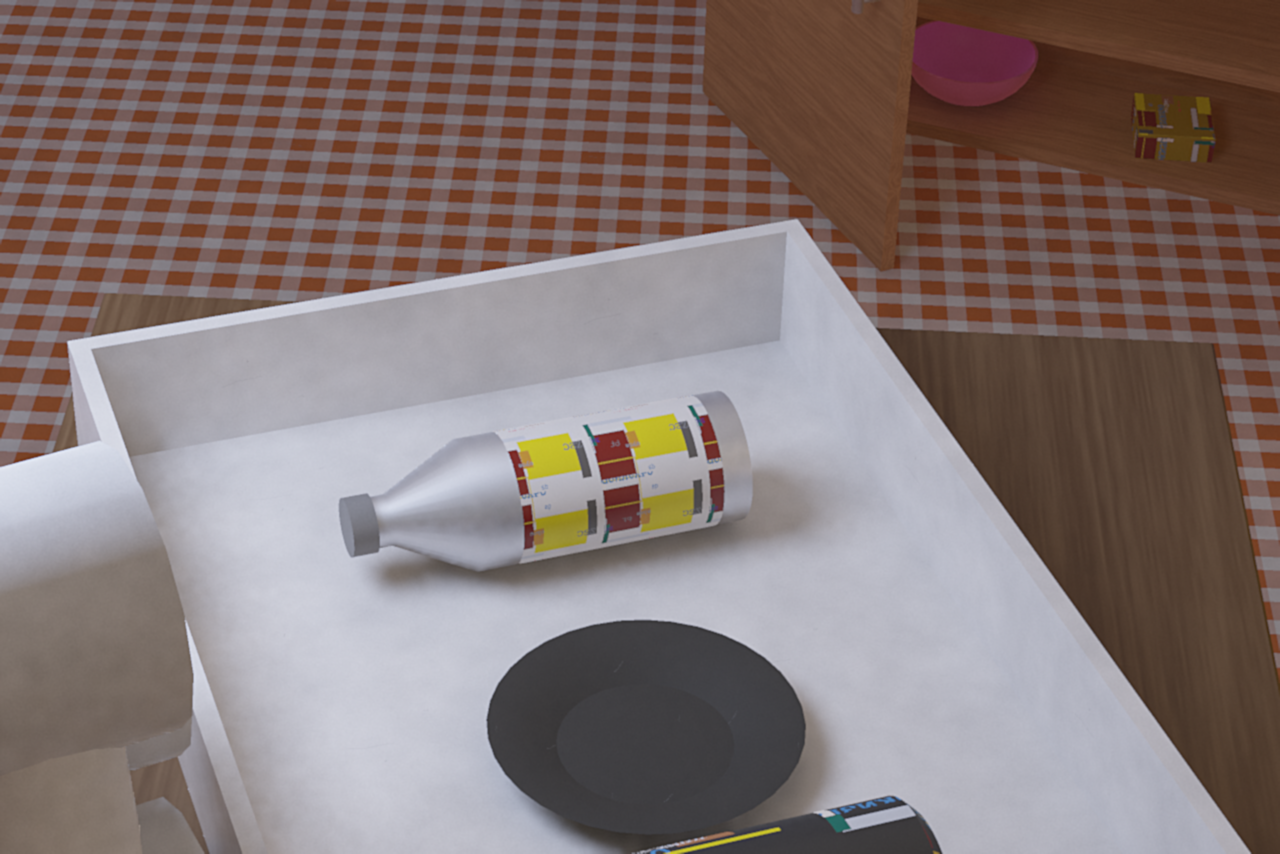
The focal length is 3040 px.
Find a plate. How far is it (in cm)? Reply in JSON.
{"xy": [646, 726], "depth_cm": 142.4}
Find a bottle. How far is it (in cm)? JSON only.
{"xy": [564, 486], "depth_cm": 148.8}
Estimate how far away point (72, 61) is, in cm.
314.1
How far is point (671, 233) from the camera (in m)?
2.907
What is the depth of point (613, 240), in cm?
289.4
